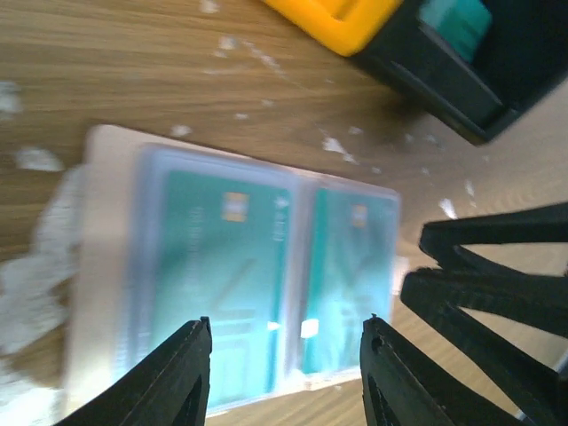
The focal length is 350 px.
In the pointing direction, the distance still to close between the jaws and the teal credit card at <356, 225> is 86 millimetres.
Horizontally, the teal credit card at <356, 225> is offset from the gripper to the right.
